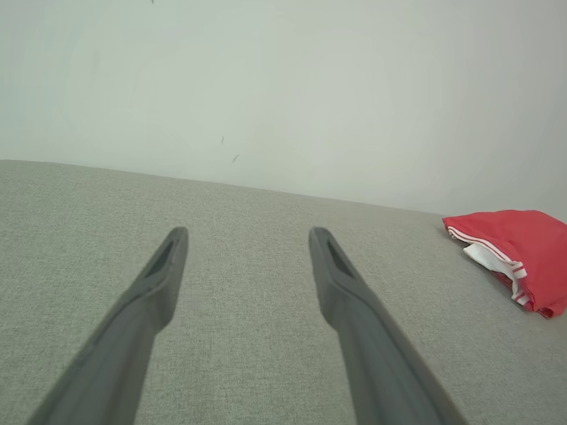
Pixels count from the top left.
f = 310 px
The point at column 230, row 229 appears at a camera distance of 381 mm.
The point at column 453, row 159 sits 786 mm from the camera.
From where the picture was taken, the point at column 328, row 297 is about 87 mm away.
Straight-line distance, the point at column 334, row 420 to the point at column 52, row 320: 231 mm.
